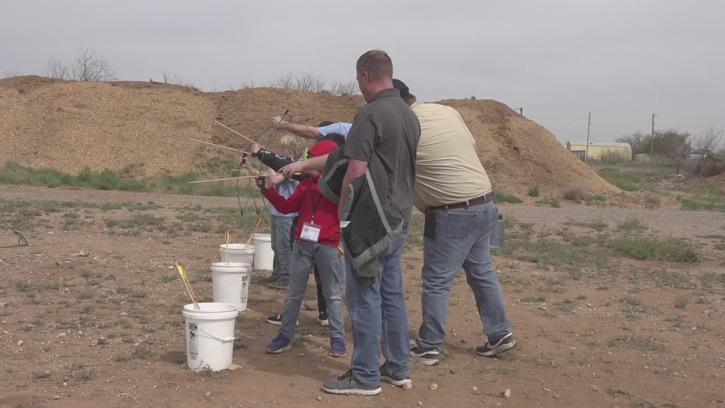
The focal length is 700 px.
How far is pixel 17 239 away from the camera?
8789mm

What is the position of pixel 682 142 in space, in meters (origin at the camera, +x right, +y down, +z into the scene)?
(23.88, -4.57, 52.47)

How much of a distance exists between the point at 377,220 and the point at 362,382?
99cm

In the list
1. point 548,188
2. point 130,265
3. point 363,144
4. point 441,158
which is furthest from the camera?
point 548,188

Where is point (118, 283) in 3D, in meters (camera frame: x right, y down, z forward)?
(-2.39, 0.77, 6.89)

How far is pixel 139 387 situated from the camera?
4121 millimetres

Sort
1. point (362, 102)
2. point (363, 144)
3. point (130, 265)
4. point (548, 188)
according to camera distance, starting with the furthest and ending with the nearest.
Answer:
point (362, 102) > point (548, 188) > point (130, 265) > point (363, 144)

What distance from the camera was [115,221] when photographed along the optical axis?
10.6 m

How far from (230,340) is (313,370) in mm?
583

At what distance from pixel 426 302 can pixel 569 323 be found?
2.03m

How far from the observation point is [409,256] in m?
9.16

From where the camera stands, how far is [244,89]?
31578 mm

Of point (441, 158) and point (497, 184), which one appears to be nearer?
point (441, 158)

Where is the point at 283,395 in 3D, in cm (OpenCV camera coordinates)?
(-46, 111, 407)

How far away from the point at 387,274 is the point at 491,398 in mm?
980

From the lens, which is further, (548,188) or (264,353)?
(548,188)

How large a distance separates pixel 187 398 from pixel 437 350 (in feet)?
5.61

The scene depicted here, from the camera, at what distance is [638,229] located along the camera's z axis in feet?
41.5

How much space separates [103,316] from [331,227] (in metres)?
2.25

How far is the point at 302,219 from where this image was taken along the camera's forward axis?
4.80 m

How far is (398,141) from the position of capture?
3846 millimetres

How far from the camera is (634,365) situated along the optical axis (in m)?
4.94
